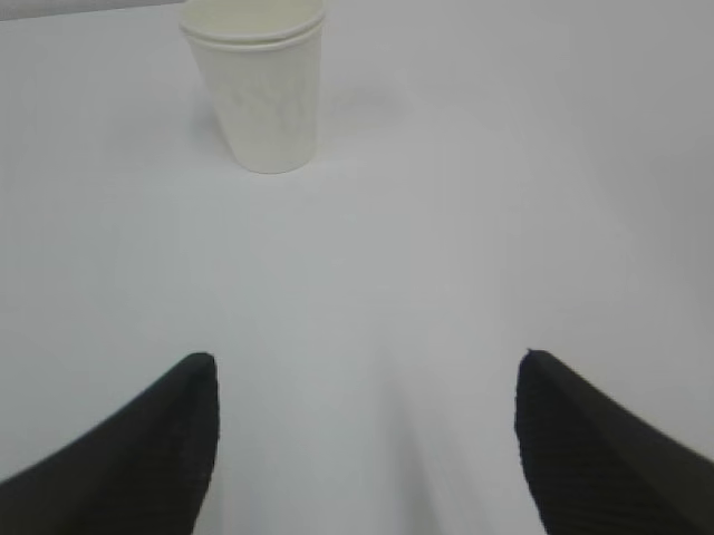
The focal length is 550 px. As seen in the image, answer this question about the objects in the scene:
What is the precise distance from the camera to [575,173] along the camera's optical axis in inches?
12.79

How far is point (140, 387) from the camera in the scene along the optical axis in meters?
0.23

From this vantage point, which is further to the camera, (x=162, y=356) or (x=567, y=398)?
(x=162, y=356)

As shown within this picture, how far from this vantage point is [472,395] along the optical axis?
22.3cm

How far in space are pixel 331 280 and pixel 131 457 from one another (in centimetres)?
19.3

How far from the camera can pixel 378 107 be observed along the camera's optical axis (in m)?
0.38

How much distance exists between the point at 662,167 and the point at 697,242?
0.208 ft

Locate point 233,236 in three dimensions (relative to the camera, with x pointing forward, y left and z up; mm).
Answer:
(292, 66, 7)

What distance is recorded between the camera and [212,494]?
19.6 cm

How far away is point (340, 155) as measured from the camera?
34.3 centimetres

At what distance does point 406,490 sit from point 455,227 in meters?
0.14

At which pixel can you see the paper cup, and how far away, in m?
[260, 84], 0.284 m

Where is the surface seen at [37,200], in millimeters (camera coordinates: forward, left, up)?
(313, 181, 28)

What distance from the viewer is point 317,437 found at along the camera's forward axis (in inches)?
8.31

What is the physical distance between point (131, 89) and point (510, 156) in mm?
272

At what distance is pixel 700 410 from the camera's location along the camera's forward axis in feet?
0.71

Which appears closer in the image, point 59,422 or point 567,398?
point 567,398

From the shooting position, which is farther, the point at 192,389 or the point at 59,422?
the point at 59,422
